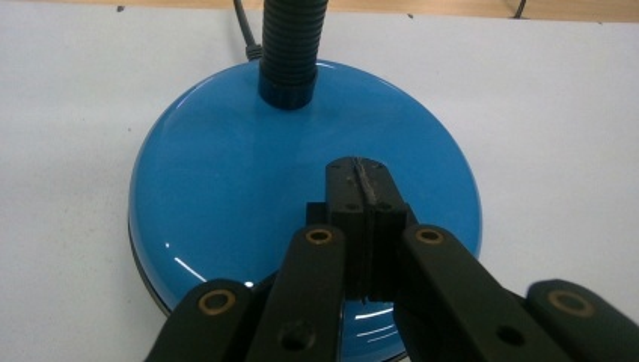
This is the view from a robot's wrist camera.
I want to know how far point (490, 64) is from the camera. -> 233 mm
If you measured straight from point (98, 153) to point (166, 71) with a ruler, what would you get? -> 60 mm
Straight-line distance, point (490, 64) to point (228, 104)? -> 195 mm
From this vantage point, how far off is point (98, 153)? -> 142 mm
Distance of point (395, 98) from the lens? -> 155 mm
Relative to the camera, is point (100, 59) nearer than point (228, 104)? Answer yes or no. -> No
